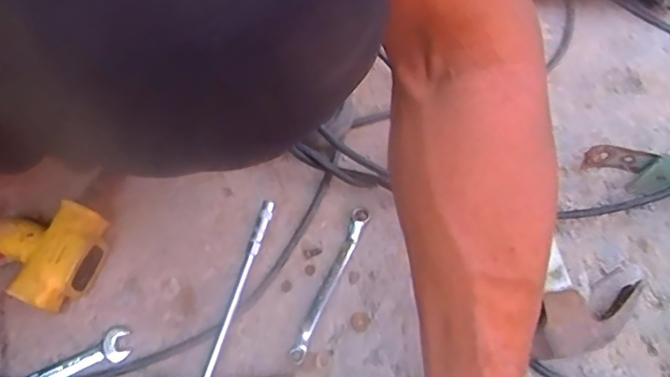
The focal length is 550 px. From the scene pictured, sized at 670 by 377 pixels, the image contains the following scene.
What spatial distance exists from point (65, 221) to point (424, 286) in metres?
0.286

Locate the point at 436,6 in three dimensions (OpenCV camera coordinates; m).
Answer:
(0.043, -0.078, 0.236)

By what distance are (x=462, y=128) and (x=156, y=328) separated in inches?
11.90

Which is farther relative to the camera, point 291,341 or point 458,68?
point 291,341

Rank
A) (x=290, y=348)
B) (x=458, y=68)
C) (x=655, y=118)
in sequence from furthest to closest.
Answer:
(x=655, y=118), (x=290, y=348), (x=458, y=68)

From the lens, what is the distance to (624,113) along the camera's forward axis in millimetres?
546

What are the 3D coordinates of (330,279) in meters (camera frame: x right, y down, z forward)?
(-0.006, 0.074, 0.463)

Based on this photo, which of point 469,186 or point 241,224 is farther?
point 241,224

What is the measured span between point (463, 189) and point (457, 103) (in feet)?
0.138

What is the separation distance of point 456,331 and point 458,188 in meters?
0.080

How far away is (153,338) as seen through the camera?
0.438 meters

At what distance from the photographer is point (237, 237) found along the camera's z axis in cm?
47.7

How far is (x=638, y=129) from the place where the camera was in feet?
1.764

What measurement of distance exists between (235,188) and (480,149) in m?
0.273

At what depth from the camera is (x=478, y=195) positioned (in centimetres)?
27.4

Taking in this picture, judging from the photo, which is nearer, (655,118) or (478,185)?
(478,185)

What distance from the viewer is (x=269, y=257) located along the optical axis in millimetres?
467

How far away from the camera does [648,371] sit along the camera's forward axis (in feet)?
1.506

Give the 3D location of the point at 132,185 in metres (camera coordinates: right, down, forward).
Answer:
(-0.182, -0.004, 0.481)

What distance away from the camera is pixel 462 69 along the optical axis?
26.1 centimetres

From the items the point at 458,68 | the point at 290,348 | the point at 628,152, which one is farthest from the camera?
the point at 628,152

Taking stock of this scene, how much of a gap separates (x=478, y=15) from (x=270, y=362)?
0.308 m

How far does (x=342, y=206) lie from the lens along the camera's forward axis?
0.493m
